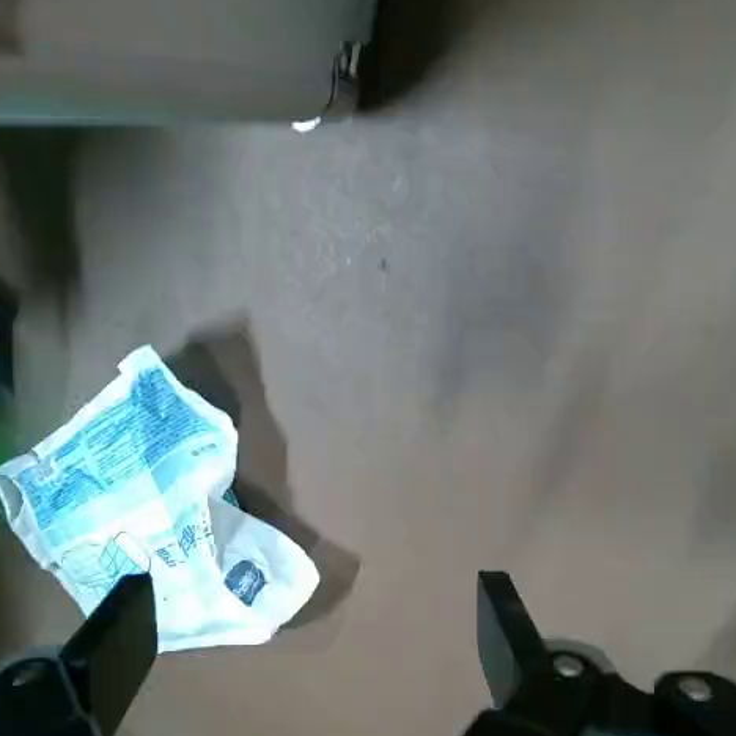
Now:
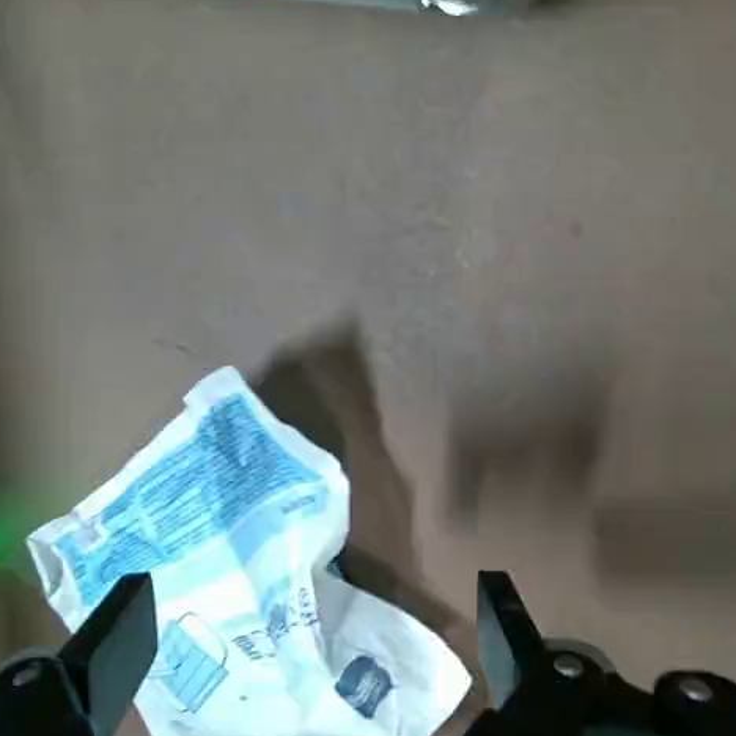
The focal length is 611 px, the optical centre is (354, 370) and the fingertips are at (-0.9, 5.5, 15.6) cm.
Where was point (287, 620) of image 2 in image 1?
[195, 536]
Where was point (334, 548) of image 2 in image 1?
[227, 482]
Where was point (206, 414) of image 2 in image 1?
[135, 379]
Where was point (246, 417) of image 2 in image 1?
[164, 382]
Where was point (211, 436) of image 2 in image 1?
[139, 395]
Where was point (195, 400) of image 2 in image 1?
[126, 368]
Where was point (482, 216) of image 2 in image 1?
[331, 251]
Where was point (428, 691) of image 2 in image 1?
[291, 586]
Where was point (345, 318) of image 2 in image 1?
[239, 311]
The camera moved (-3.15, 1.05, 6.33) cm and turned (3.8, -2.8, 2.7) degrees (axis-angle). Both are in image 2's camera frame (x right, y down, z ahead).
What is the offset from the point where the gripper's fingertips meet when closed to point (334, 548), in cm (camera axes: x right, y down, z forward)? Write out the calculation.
In image 1: (227, 482)
Lens distortion: small
Corrected for the turn = (227, 482) rotated by (-3.8, 2.8, -2.7) degrees = (263, 529)
Parallax in x = 263 - 334 = -71 px
Pixels from centre = 263 - 354 = -91 px
Depth = (focal length × move right - pixels from centre × move ahead) / parallax = (611 × (-3.15) - (-91) × 6.33) / (-71) = (-1924.65 - (-576.03)) / (-71) = -1348.62 / (-71) = 19.0 cm
Right of the camera = (x - centre x) × depth / focal length = (334 - 354) × 19.0 / 611 = -0.6 cm
Down from the camera = (y - centre y) × depth / focal length = (548 - 370) × 19.0 / 611 = 5.5 cm
From the fingertips = (right, down, depth) - fingertips = (-0.6, 5.5, 19.0) - (-0.9, 5.5, 15.6) = (0.3, 0.0, 3.4) cm
Between the fingers? no
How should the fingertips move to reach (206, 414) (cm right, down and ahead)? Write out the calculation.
In image 1: (135, 379)
Lens distortion: small
Corrected for the turn = (135, 379) rotated by (-3.8, 2.8, -2.7) degrees = (169, 429)
Parallax in x = 169 - 206 = -37 px
Pixels from centre = 169 - 354 = -185 px
Depth = (focal length × move right - pixels from centre × move ahead) / parallax = (611 × (-3.15) - (-185) × 6.33) / (-37) = (-1924.65 - (-1171.05)) / (-37) = -753.6 / (-37) = 20.4 cm
Right of the camera = (x - centre x) × depth / focal length = (206 - 354) × 20.4 / 611 = -4.9 cm
Down from the camera = (y - centre y) × depth / focal length = (414 - 370) × 20.4 / 611 = 1.5 cm
From the fingertips = (right, down, depth) - fingertips = (-4.9, 1.5, 20.4) - (-0.9, 5.5, 15.6) = (-4.0, -4.0, 4.8) cm
Between the fingers? no
